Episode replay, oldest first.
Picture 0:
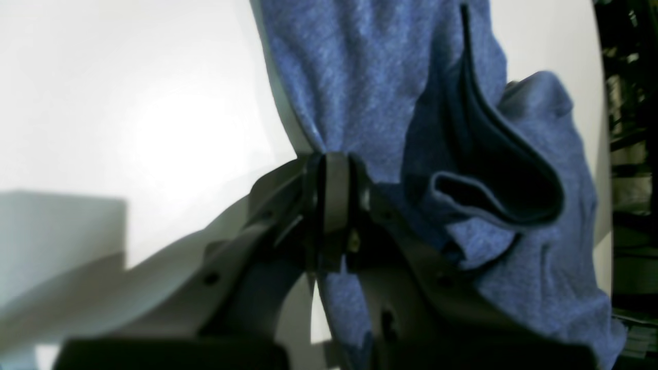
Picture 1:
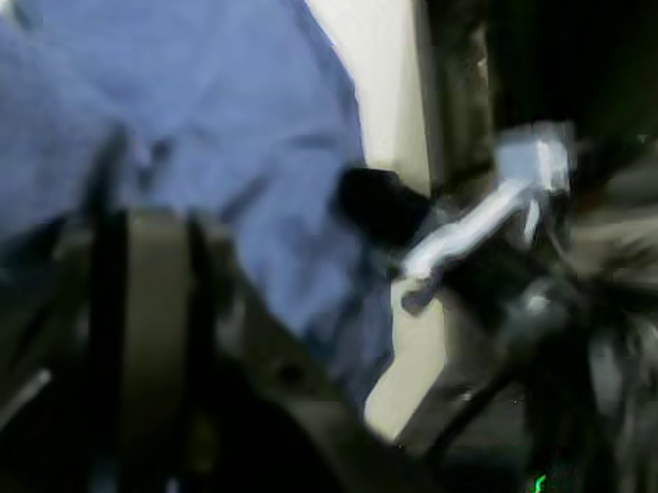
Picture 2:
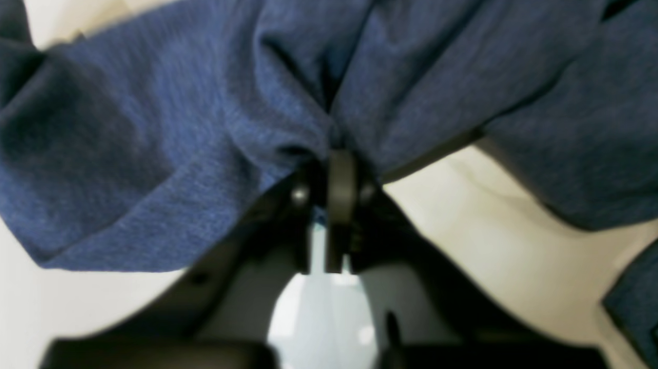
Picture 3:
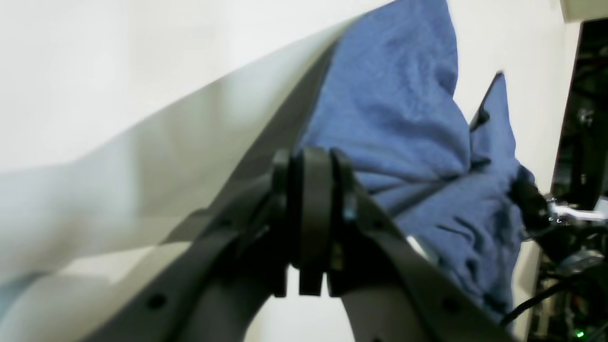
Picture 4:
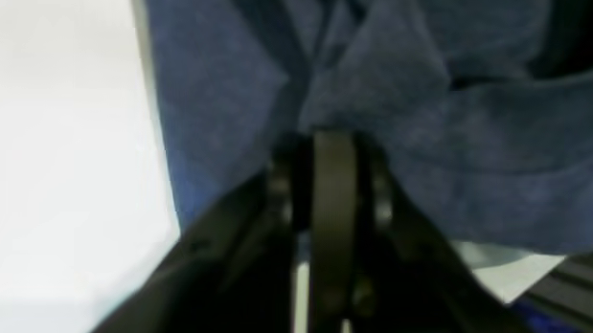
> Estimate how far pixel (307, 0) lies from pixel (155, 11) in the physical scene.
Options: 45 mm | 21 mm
45 mm
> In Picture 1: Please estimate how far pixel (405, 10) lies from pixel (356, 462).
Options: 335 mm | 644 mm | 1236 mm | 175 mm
644 mm
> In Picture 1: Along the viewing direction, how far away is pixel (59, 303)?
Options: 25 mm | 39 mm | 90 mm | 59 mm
90 mm
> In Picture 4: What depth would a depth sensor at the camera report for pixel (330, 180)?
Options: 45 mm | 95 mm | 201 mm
95 mm
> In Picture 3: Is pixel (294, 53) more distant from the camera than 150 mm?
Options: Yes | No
Yes
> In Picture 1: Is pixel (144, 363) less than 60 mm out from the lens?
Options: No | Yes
No
